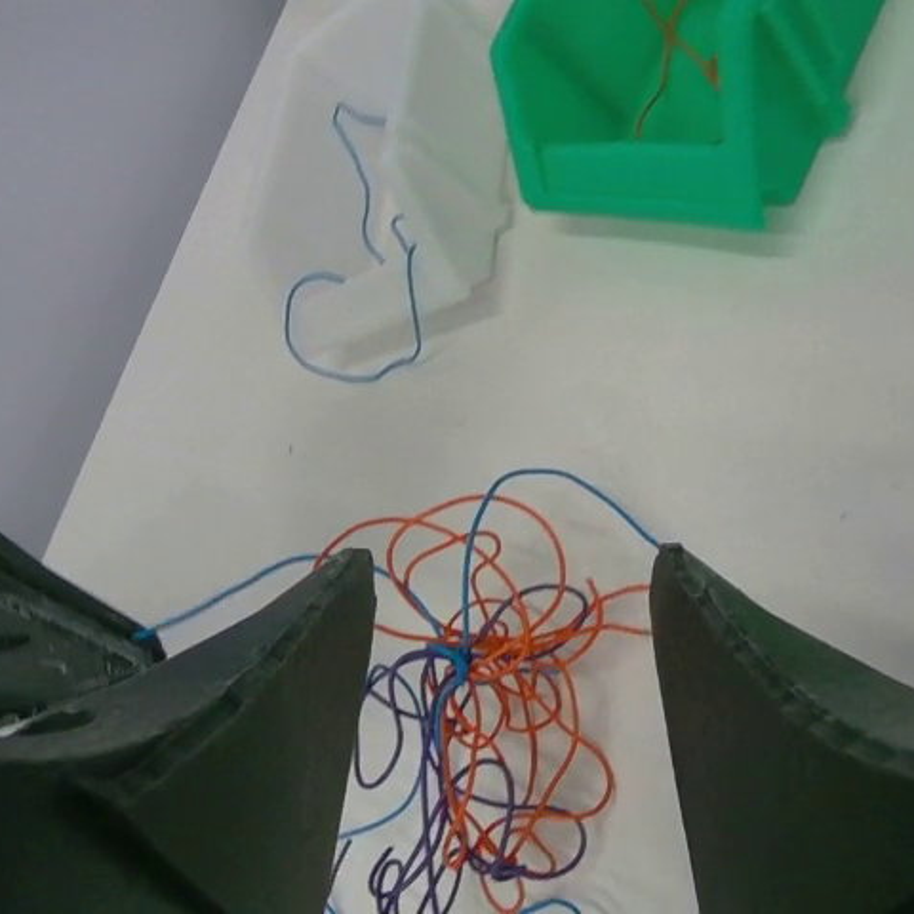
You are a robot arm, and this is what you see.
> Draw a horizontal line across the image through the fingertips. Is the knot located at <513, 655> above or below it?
below
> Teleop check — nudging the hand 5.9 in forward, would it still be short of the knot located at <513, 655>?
nope
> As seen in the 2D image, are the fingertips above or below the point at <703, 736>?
above
